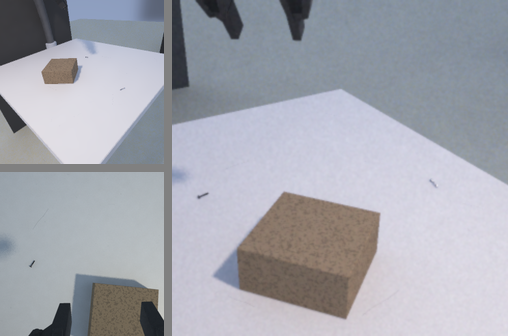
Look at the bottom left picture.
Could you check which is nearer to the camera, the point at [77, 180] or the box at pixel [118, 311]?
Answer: the box at pixel [118, 311]
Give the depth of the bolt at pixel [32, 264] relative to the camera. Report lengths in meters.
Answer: 0.455 m
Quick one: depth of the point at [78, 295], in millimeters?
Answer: 450 mm
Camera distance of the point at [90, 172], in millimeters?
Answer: 495 mm
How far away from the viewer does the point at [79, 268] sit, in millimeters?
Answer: 459 mm
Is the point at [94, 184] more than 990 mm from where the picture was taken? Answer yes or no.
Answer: no
